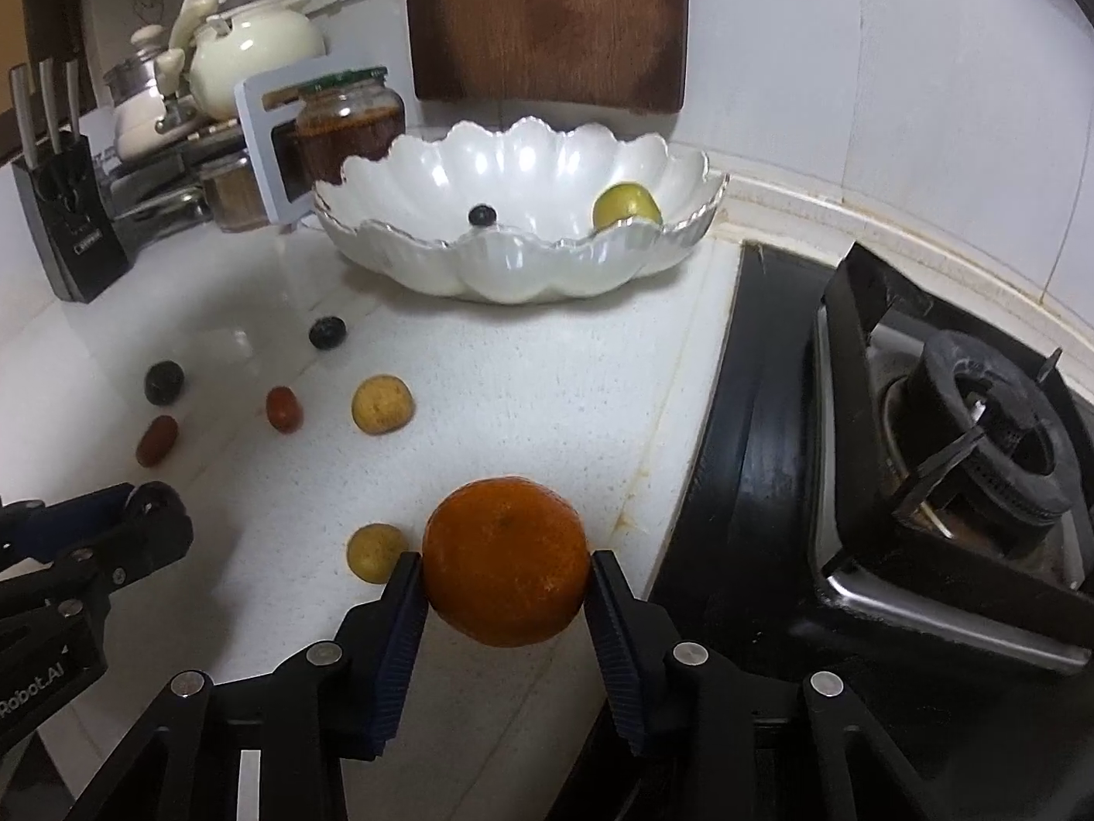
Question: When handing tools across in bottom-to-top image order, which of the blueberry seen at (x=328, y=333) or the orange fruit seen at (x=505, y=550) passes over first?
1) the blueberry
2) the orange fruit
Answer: 2

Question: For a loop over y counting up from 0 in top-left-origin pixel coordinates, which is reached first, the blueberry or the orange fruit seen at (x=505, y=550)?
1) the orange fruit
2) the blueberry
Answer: 2

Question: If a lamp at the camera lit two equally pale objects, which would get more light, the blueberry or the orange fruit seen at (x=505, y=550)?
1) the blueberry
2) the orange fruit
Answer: 2

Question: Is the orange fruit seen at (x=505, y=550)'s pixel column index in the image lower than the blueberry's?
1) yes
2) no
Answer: 2

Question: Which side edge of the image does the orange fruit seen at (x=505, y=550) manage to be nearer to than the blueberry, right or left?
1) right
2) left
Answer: 1

